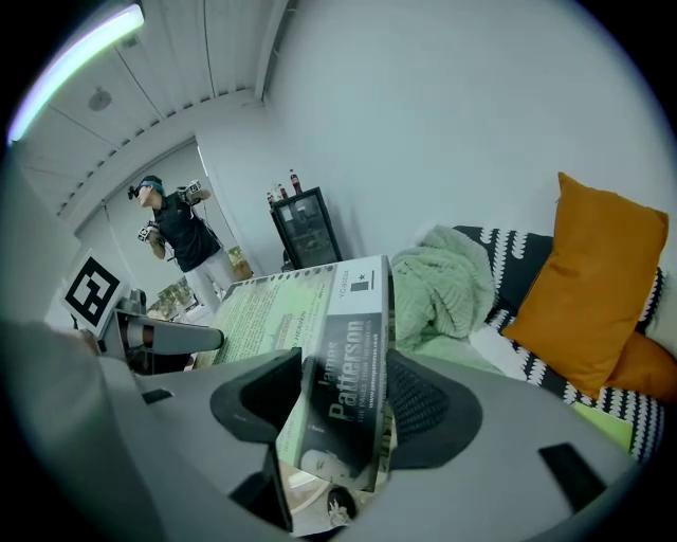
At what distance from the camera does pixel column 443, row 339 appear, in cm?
43.3 cm
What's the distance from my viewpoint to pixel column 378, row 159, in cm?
81.2 cm
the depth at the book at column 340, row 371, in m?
0.101 m
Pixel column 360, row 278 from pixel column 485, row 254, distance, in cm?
62.6 cm
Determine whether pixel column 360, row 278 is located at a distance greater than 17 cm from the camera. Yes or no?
no
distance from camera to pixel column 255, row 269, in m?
2.022 m
